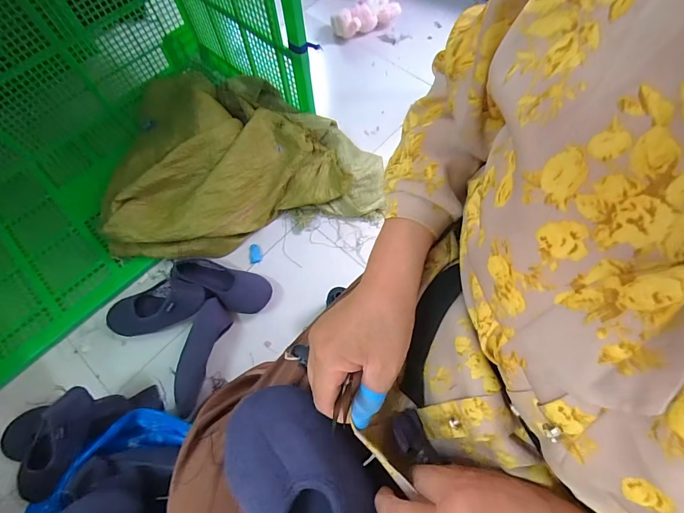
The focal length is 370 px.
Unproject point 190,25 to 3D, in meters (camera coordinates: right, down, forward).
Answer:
(-0.482, -0.733, 1.161)

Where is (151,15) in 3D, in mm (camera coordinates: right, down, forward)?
(-561, -709, 1078)

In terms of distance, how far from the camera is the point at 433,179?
0.310 metres

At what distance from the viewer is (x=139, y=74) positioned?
1.153m

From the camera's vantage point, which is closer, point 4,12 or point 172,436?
point 172,436

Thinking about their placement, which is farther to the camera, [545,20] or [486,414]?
[486,414]

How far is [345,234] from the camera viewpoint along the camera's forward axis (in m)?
0.964

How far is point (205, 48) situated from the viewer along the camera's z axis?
122.0 centimetres

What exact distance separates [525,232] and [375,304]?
12.3 centimetres

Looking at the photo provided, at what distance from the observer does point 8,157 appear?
1.008 metres

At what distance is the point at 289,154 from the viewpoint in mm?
975

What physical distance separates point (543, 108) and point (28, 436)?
42.37 inches

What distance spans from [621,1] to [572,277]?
125mm

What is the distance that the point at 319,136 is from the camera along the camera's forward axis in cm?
101.5

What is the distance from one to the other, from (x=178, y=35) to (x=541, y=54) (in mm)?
1320

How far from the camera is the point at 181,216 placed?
87.0 cm

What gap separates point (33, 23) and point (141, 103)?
0.326 metres

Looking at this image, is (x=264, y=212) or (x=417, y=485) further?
(x=264, y=212)

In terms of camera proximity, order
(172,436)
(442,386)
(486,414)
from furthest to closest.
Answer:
(172,436), (442,386), (486,414)

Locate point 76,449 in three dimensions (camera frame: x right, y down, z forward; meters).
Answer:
(-0.510, 0.372, 0.703)

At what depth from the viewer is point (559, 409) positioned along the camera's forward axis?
0.190 meters

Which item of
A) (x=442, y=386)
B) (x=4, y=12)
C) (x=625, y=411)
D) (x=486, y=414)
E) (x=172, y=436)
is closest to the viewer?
(x=625, y=411)

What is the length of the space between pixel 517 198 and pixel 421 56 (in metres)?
1.251
